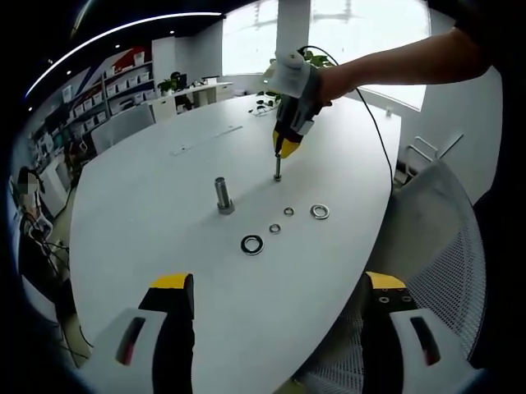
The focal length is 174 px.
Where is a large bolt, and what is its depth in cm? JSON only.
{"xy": [223, 194], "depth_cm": 27.6}
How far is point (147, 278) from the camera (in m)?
0.192
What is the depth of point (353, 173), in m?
0.409
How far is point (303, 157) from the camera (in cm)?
45.7
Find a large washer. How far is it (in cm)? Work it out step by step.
Position in the image: (252, 243)
Opposite edges: (241, 245), (263, 245)
Apparent size = 263 - 241 = 22 px
Real size ≈ 3.3 cm
Distance from the camera = focal length · real size / apparent size = 174 · 3.3 / 22 = 26.1 cm
